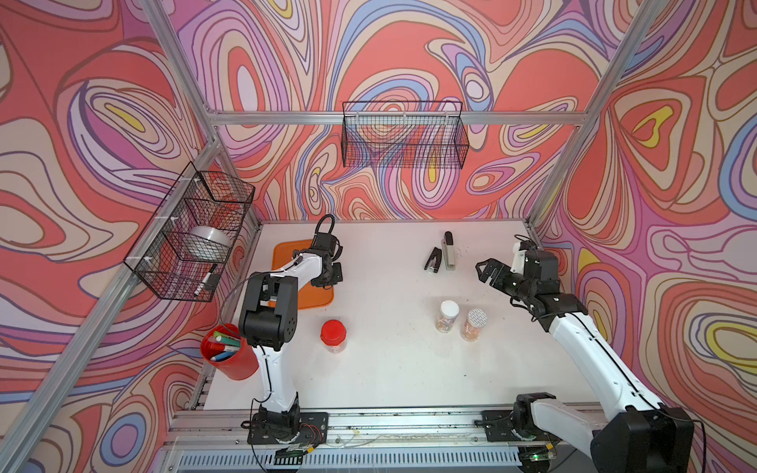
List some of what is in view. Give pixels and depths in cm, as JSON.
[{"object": "red lid candy jar", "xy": [332, 332], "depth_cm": 82.1}, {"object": "beige and black stapler", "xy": [448, 243], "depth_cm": 109.1}, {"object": "aluminium frame corner post", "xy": [564, 158], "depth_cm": 101.8}, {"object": "patterned lid candy jar", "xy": [477, 318], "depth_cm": 82.1}, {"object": "white lid candy jar", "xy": [450, 309], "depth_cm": 84.3}]
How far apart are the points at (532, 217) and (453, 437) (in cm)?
91.9
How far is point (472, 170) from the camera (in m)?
1.10
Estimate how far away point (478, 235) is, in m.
1.12
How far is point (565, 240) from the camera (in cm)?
105.4
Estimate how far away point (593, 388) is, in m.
0.47
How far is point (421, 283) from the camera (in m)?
1.06
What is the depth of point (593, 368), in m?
0.47
